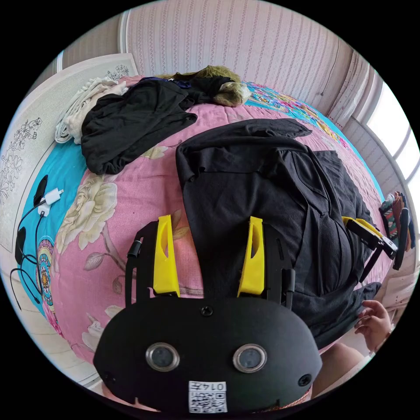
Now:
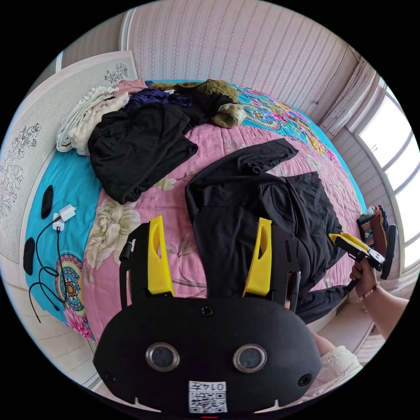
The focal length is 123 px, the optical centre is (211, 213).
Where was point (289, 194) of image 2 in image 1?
[315, 166]
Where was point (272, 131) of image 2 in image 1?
[281, 112]
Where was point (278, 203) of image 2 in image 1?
[303, 174]
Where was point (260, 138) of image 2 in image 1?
[268, 115]
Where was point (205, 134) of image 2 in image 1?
[207, 110]
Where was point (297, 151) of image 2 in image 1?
[311, 131]
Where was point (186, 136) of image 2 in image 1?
[184, 111]
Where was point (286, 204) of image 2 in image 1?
[313, 178]
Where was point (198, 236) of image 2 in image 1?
[192, 210]
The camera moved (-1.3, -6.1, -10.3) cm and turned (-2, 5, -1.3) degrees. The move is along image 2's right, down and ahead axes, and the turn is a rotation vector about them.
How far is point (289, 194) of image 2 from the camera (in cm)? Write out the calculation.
Match in image 1: (315, 166)
Lens distortion: too large to triangulate
Estimated depth ≈ 35.3 cm
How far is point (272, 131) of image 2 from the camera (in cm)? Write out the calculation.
Match in image 1: (281, 112)
Lens distortion: too large to triangulate
Estimated depth ≈ 56.0 cm
